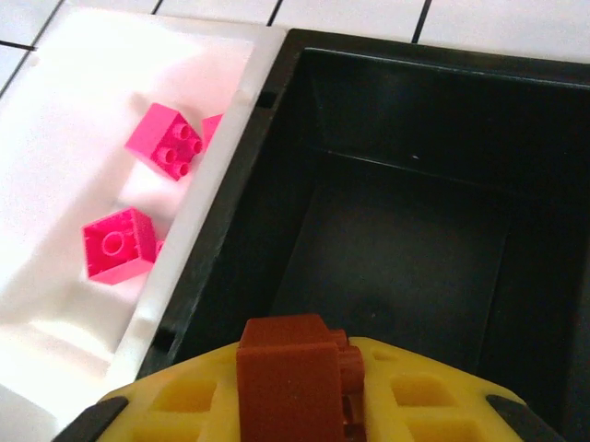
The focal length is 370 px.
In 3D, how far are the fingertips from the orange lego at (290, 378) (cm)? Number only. 2.8
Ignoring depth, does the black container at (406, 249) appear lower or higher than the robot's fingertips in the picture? higher
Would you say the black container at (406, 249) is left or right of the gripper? right
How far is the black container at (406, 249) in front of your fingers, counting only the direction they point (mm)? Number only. 89
